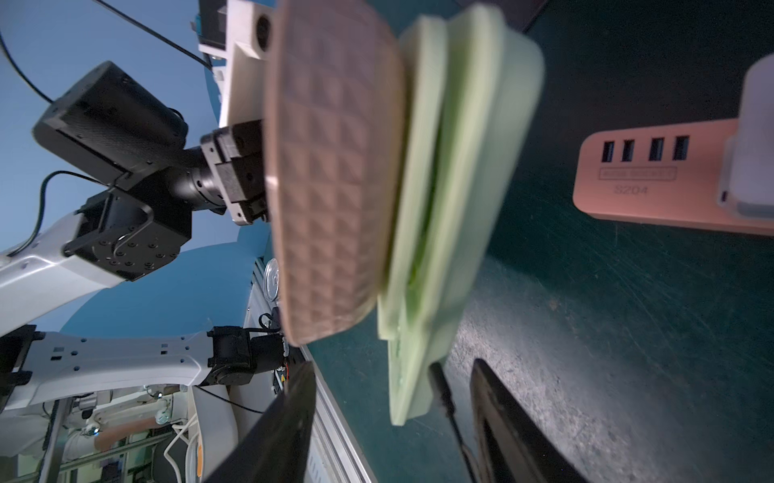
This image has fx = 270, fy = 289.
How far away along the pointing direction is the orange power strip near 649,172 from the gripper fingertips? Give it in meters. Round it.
approximately 0.09 m
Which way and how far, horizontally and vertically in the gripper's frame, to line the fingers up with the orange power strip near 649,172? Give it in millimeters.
right by 147 mm, up by 46 mm
